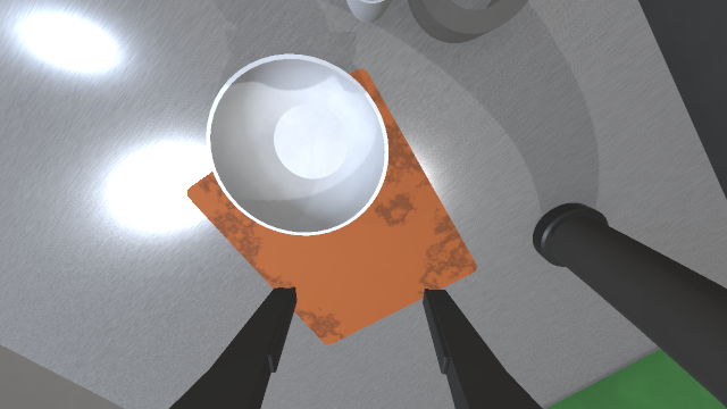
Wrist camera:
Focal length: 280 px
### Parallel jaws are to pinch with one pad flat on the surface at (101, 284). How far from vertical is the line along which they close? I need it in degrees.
0

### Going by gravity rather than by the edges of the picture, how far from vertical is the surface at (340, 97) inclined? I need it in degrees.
41

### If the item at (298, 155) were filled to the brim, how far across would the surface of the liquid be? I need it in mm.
164

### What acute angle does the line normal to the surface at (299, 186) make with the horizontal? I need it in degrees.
50

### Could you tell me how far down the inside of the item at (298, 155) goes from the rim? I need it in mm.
75

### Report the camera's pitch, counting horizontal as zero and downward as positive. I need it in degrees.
69

